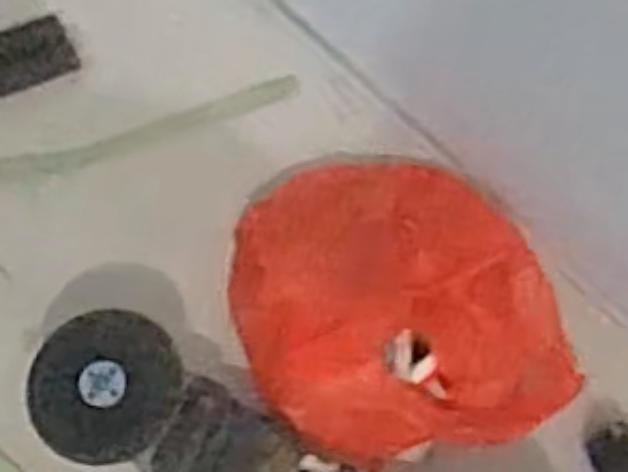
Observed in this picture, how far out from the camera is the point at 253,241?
35.20 inches

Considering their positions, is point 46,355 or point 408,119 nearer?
point 46,355

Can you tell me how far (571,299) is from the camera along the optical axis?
897 millimetres

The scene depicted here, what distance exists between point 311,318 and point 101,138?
0.238 m

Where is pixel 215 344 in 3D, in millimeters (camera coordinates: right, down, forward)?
(-70, 78, 907)

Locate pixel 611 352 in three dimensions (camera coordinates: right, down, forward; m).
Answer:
(0.211, 0.082, 0.885)

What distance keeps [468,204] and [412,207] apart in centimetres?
3.9

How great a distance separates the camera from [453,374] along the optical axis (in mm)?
838

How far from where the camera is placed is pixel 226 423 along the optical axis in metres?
0.809

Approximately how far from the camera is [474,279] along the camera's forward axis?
842 millimetres

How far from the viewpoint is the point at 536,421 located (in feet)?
2.747

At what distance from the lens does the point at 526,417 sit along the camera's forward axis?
0.838 meters

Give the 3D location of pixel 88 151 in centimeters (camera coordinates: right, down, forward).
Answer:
(-16.8, -6.3, 95.8)

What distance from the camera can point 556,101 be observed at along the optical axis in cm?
82.9

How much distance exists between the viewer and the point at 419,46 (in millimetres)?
893

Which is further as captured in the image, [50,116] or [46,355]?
[50,116]

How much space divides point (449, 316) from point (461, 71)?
171 millimetres

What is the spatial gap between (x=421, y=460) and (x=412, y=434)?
0.045m

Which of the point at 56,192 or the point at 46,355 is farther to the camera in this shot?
the point at 56,192

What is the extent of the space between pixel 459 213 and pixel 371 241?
64 mm

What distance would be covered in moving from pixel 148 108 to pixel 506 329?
324mm
